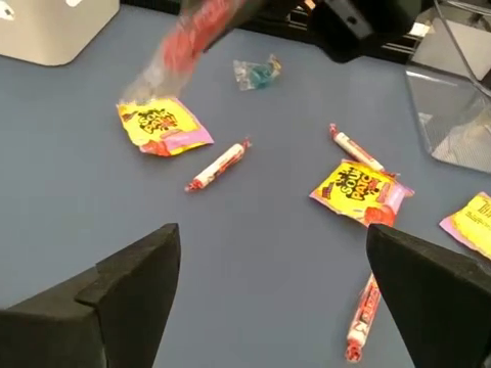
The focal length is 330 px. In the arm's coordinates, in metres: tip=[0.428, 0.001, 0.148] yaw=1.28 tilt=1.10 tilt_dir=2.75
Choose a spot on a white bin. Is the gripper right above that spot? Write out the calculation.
White bin: at (35, 31)
Where the gripper would land: (220, 364)
Gap right in the picture ≈ -0.213 m
Gap up in the picture ≈ 0.287 m
Picture right, in the arm's axes = (cos(yaw), sin(yaw)) = (cos(1.28), sin(1.28)) = (0.287, 0.958)
Picture up, in the arm's axes = (-sin(yaw), cos(yaw)) = (-0.958, 0.287)
Move = gap right × picture right + gap up × picture up = -0.213 × (0.287, 0.958) + 0.287 × (-0.958, 0.287) = (-0.336, -0.122) m
Target = tip + move = (0.428, 0.001) + (-0.336, -0.122) = (0.092, -0.121) m
Length of the move = √((-0.336)² + (-0.122)²) = 0.357 m
Lined up (within 0.02 m)? 0.357 ≥ 0.02, so no
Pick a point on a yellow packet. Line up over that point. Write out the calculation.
Yellow packet: at (483, 226)
Where the gripper would land: (220, 364)
Gap right in the picture ≈ 0.241 m
Gap up in the picture ≈ 0.122 m
Picture right, in the arm's axes = (cos(yaw), sin(yaw)) = (cos(1.28), sin(1.28)) = (0.287, 0.958)
Picture up, in the arm's axes = (-sin(yaw), cos(yaw)) = (-0.958, 0.287)
Move = gap right × picture right + gap up × picture up = 0.241 × (0.287, 0.958) + 0.122 × (-0.958, 0.287) = (-0.048, 0.266) m
Target = tip + move = (0.428, 0.001) + (-0.048, 0.266) = (0.380, 0.267) m
Length of the move = √((-0.048)² + 0.266²) = 0.270 m
Lined up before moving (within 0.02 m)? 0.270 ≥ 0.02, so no
